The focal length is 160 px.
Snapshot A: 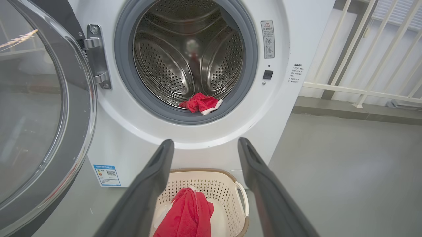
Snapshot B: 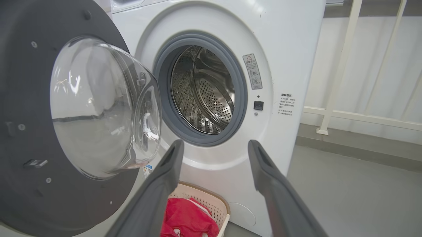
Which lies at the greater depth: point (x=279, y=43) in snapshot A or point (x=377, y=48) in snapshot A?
That would be point (x=377, y=48) in snapshot A.
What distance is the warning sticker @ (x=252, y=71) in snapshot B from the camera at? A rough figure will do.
It's 37 cm away.
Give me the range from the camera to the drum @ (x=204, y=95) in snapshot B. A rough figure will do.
It's roughly 83 cm from the lens.
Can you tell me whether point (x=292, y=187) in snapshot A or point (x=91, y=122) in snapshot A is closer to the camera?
Point (x=91, y=122) in snapshot A is the nearer one.
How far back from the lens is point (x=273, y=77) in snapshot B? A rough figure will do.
About 34 cm.
